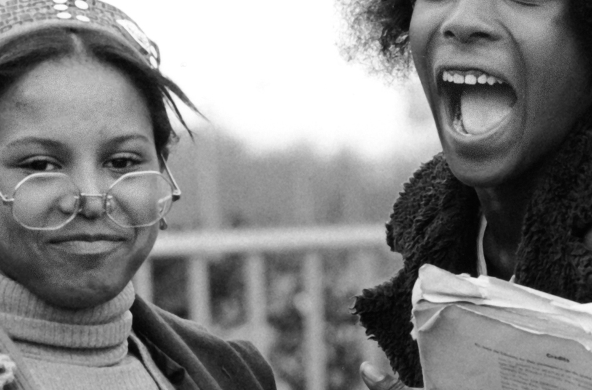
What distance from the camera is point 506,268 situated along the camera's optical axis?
2.69 meters

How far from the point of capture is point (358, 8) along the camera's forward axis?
111 inches

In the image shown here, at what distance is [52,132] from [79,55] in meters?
0.13

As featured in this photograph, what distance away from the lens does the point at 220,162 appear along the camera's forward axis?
13.3 ft

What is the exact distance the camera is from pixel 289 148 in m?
3.48

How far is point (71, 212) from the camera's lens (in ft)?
7.65

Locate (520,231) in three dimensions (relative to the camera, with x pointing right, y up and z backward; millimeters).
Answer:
(368, -61, -2626)

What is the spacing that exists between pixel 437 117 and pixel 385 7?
0.27 metres

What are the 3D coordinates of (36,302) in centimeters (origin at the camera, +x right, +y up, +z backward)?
(-39, -16, -237)

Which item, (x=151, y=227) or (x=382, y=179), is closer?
(x=151, y=227)

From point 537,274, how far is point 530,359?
6.5 inches

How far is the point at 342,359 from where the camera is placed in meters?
4.44

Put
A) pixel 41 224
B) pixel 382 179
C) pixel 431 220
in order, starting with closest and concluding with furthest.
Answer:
1. pixel 41 224
2. pixel 431 220
3. pixel 382 179

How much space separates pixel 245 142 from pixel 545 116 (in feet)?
3.40

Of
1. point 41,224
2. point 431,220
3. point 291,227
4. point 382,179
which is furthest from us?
point 291,227

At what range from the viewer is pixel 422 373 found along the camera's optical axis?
264 centimetres

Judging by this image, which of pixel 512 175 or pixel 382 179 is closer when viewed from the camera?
pixel 512 175

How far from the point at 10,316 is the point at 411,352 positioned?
745 mm

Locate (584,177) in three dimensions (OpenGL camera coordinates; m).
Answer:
(0.45, 0.03, -2.51)

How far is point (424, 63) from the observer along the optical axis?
264 cm

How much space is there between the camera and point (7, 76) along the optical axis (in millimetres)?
2338

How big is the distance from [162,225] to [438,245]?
530 mm

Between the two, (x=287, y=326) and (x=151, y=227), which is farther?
(x=287, y=326)
